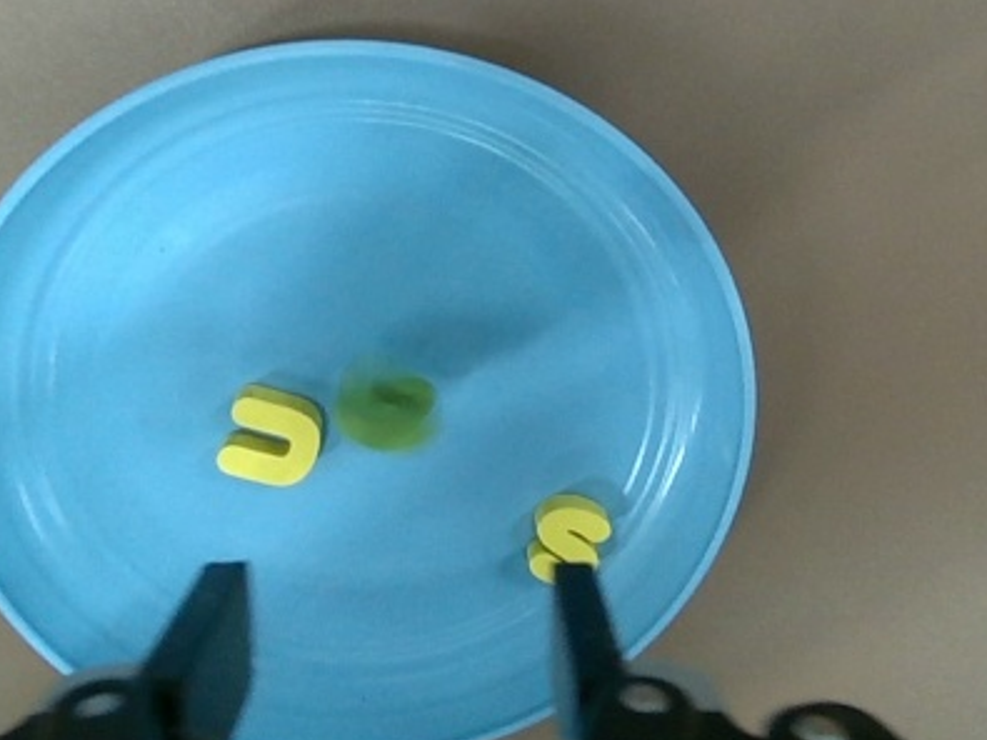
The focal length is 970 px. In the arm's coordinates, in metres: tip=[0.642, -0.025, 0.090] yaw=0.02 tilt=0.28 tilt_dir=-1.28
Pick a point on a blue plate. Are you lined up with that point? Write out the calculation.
Blue plate: pixel (288, 216)
Where the gripper would land: (392, 369)
Error right in the picture ≈ -0.023 m
Error up in the picture ≈ 0.042 m
Picture right, in the arm's axes = (cos(yaw), sin(yaw)) = (cos(0.02), sin(0.02)) = (1.000, 0.020)
Picture up, in the arm's axes = (-sin(yaw), cos(yaw)) = (-0.020, 1.000)
Move = error right × picture right + error up × picture up = -0.023 × (1.000, 0.020) + 0.042 × (-0.020, 1.000) = (-0.024, 0.042) m
Target = tip + move = (0.642, -0.025) + (-0.024, 0.042) = (0.618, 0.017) m
Length of the move = √((-0.024)² + 0.042²) = 0.048 m
Lined up (within 0.02 m)? 0.048 ≥ 0.02, so no
